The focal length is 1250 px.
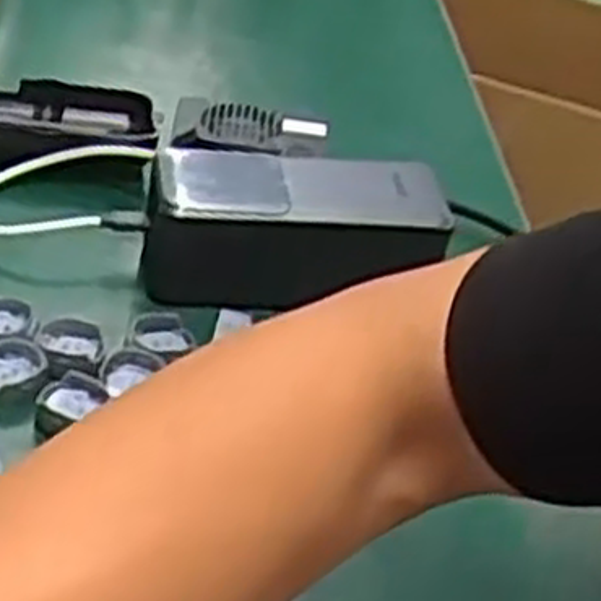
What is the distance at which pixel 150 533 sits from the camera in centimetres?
29.8

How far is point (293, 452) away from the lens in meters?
0.312

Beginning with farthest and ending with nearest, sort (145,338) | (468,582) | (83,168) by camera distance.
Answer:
1. (83,168)
2. (145,338)
3. (468,582)

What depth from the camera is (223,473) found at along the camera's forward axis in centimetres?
30.6

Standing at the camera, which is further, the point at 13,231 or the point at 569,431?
the point at 13,231

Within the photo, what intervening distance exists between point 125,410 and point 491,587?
0.188m

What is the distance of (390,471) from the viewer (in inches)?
13.69

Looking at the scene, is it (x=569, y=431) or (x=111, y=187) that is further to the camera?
(x=111, y=187)

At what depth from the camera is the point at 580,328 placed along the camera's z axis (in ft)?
1.019

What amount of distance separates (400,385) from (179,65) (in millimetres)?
490

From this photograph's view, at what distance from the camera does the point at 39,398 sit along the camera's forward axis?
0.477m

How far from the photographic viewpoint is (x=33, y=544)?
0.955ft

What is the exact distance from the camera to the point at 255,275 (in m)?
0.545

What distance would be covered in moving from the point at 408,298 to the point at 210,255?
0.647 ft

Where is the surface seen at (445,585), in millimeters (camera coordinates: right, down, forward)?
(53, 103, 453)

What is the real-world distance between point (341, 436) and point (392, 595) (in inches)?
5.76

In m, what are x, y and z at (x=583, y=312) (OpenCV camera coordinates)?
(0.069, 0.003, 0.311)

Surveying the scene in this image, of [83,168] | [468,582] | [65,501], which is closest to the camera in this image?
[65,501]

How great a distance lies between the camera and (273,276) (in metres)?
0.547

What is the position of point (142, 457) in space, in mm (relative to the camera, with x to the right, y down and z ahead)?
(-39, 39, 305)

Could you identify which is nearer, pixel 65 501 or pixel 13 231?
pixel 65 501

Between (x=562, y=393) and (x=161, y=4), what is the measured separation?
0.690 m

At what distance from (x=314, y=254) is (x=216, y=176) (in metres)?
0.054
